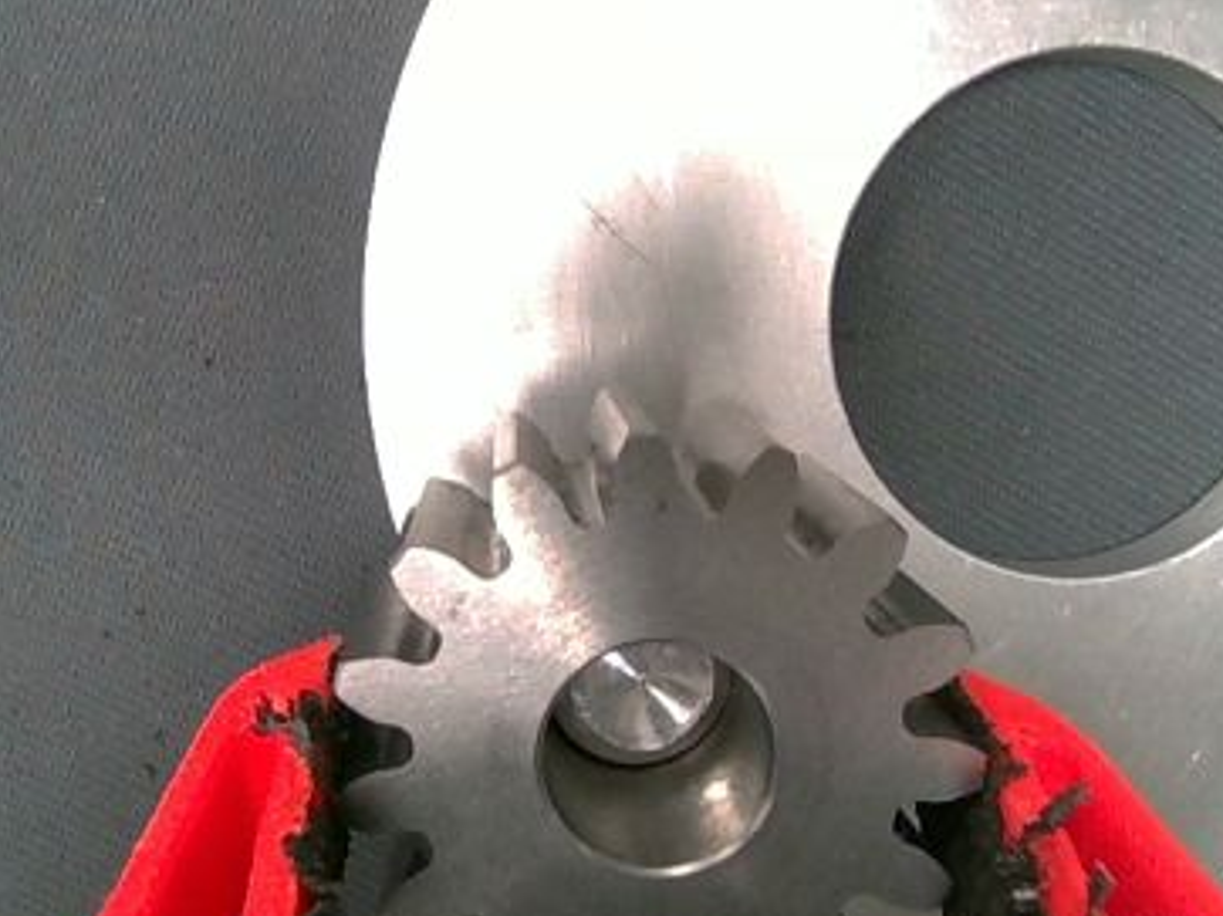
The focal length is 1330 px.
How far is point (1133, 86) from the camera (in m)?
0.132
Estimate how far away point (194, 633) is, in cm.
13.2
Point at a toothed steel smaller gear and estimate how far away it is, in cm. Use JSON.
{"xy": [643, 677], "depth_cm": 9.5}
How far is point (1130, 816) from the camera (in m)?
0.076
